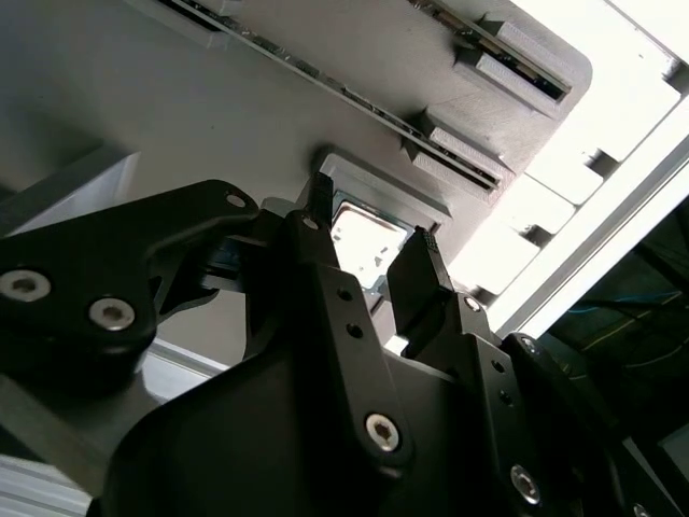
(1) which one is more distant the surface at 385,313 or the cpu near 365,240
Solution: the surface at 385,313
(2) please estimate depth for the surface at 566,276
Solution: approximately 0.211 metres
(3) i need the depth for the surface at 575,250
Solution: approximately 0.204 metres
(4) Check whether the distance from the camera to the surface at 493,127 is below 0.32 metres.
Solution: yes
